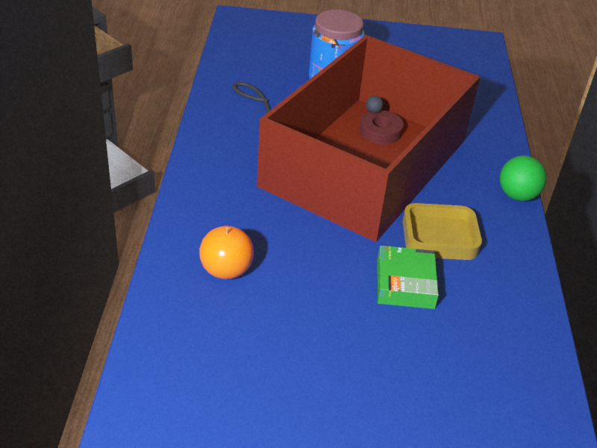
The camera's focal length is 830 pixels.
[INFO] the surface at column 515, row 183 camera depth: 1.2 m.
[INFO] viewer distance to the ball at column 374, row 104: 1.3 m.
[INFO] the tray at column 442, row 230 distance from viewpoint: 1.2 m.
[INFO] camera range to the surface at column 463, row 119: 1.3 m.
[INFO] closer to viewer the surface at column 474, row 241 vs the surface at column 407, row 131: The surface at column 474, row 241.
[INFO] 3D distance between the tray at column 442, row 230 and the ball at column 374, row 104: 0.3 m.
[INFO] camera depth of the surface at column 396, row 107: 1.4 m.
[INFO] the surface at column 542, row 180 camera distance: 1.2 m.
